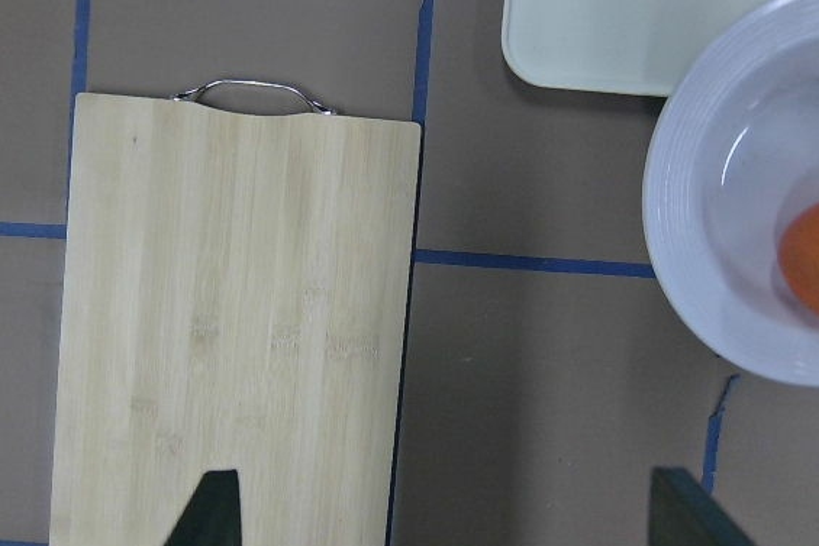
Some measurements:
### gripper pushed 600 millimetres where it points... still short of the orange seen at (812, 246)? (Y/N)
N

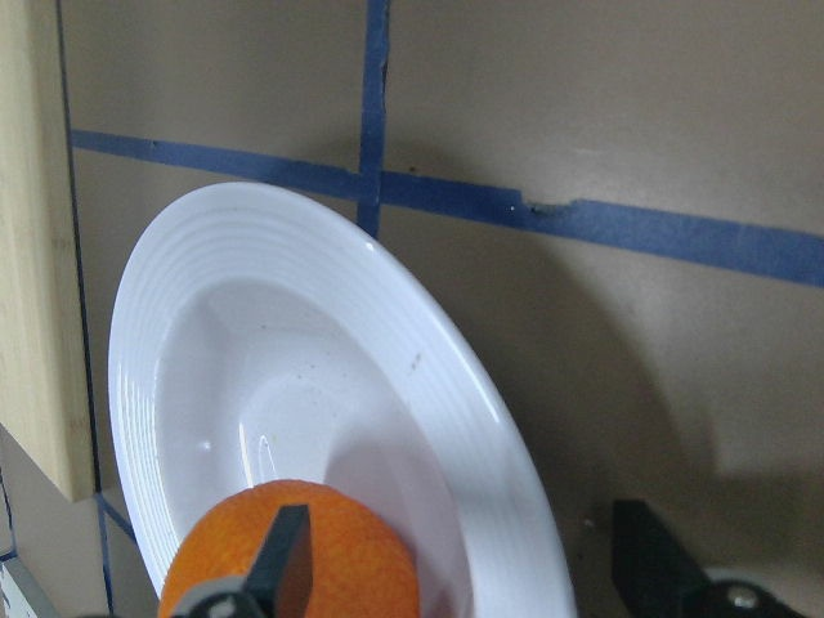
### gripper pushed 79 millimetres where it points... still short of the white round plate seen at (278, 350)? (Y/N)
N

